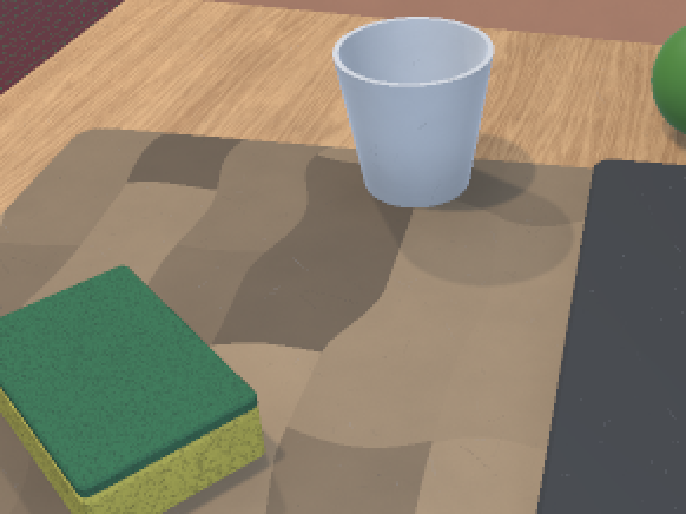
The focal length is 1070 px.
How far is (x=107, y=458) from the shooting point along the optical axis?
0.377 m

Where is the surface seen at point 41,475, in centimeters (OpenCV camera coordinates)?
(-11.5, 8.3, 41.7)

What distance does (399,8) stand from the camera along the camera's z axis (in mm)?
871

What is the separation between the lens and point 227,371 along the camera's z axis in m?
0.409

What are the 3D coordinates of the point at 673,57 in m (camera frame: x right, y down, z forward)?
(0.176, -0.106, 0.557)

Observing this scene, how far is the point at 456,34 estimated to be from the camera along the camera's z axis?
552 millimetres

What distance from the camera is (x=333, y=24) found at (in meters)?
0.745

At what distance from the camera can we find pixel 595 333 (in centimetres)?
44.2

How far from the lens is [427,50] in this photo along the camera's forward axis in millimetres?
564

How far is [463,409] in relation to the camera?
1.407 ft

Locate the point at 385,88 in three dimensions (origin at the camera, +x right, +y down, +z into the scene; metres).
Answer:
(0.020, -0.079, 0.499)

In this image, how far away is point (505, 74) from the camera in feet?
2.190
